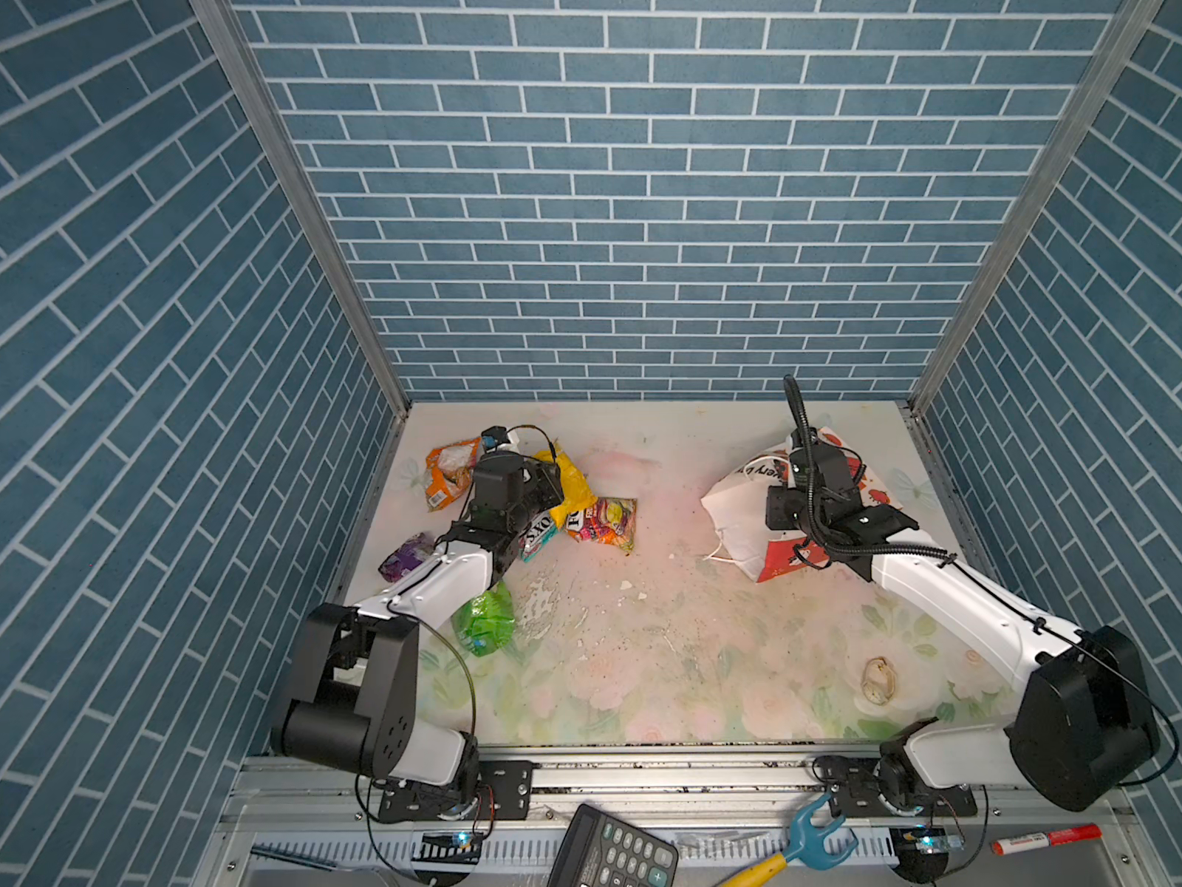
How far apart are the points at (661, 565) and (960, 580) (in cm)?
54.2
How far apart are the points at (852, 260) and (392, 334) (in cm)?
92.9
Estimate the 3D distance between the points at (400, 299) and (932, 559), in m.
1.02
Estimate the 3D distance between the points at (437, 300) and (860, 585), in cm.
96.9
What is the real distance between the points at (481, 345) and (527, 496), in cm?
50.6
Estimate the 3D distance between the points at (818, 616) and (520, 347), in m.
0.80
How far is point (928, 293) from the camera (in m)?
1.07
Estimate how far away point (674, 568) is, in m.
0.98
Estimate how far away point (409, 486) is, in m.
1.11
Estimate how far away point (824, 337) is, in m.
1.15
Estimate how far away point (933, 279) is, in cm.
104.1
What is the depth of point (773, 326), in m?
1.13
